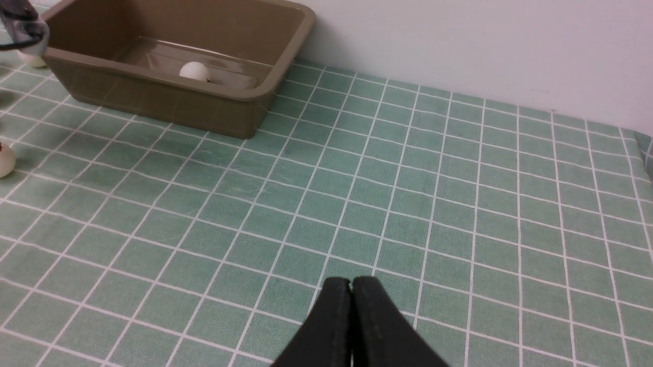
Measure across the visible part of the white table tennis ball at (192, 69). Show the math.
Actual span ~ 3.6 cm
Edge pixels: (182, 67), (209, 74)
Span in pixels = sqrt((209 - 182)**2 + (74 - 67)**2) = 28 px
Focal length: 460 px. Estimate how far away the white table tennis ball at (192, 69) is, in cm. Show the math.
Distance from the camera = focal length * actual span / span in pixels = 460 * 3.6 / 28 = 59.1 cm
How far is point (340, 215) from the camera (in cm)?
51.1
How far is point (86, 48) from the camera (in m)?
0.627
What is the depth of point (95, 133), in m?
0.564
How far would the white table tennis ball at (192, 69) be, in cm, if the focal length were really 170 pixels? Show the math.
Distance from the camera = focal length * actual span / span in pixels = 170 * 3.6 / 28 = 21.9 cm
